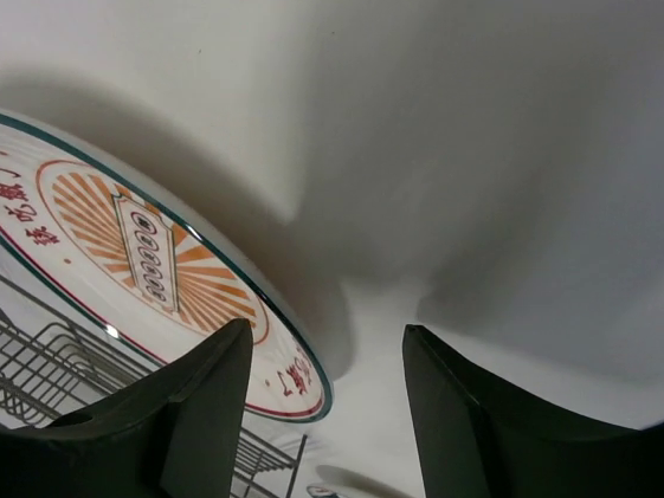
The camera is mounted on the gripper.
Input: What is the depth value of point (298,85) in centimeters? Format: JSON
Output: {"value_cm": 10.3}
Input: Depth estimate for point (307,40), please. [centimeters] Format: JSON
Output: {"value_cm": 9.4}
Input: Pick the farther one: point (2,471) or point (184,75). Format: JSON
Output: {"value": "point (184,75)"}
Input: Hey, which is nearer the camera, point (231,4) or point (230,213)? Format: JSON
Output: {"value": "point (231,4)"}
